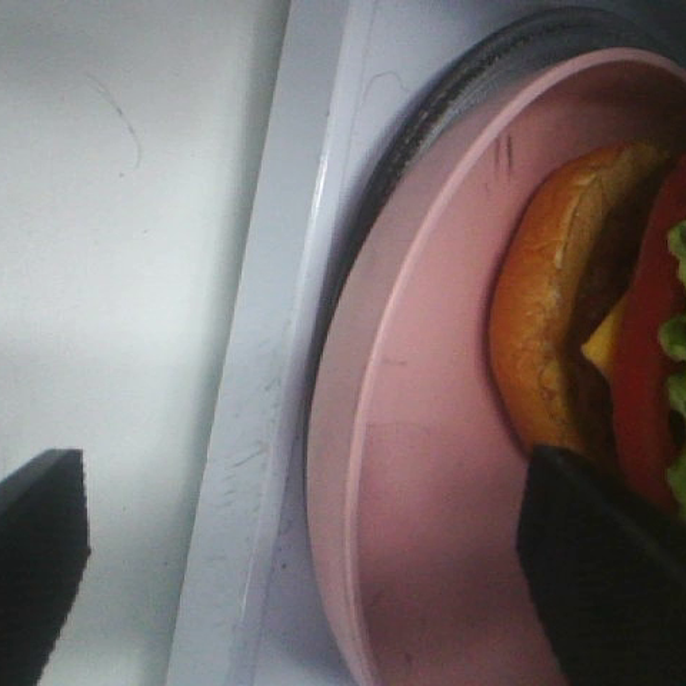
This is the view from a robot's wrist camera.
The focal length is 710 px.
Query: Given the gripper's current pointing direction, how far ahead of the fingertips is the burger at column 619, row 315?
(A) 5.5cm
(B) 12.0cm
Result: (A) 5.5cm
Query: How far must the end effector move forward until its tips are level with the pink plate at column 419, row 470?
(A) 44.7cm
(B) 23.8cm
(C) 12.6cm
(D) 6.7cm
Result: (D) 6.7cm
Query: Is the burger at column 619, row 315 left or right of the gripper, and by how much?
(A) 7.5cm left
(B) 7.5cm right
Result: (B) 7.5cm right
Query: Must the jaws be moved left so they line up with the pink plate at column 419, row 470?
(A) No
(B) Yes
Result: (A) No
